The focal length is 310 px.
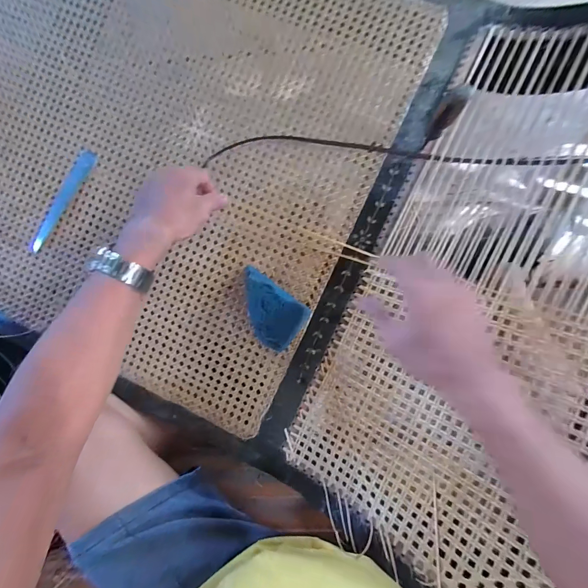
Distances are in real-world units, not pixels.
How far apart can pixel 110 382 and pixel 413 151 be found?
49.4cm

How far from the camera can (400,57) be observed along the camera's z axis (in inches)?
18.62

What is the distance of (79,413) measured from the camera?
0.838ft

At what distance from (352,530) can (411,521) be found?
8.1 centimetres

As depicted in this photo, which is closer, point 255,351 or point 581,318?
point 581,318

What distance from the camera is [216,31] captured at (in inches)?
18.79

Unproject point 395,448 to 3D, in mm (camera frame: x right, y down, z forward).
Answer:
(127, 199, 391)

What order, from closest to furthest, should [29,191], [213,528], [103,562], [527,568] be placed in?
[527,568], [103,562], [213,528], [29,191]

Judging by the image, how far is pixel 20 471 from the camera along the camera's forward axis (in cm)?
21.0

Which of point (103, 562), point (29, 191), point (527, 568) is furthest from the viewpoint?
point (29, 191)

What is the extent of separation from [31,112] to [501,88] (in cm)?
70.9

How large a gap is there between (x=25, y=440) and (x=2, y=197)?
0.455 meters

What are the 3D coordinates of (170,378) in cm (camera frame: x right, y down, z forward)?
(-19.4, 13.2, 45.5)

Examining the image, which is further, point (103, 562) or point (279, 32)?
point (279, 32)

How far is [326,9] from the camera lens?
47.9cm

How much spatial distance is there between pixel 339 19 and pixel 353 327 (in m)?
0.456

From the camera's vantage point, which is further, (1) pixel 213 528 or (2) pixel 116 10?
(2) pixel 116 10

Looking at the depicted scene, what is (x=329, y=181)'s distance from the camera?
18.30 inches

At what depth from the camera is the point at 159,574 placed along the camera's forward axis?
1.089 ft

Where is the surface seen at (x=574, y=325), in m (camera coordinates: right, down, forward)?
(0.290, 0.035, 0.340)

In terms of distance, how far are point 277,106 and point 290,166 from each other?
3.71 inches

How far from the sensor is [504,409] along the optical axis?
0.270 meters

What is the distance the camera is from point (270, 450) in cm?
45.1
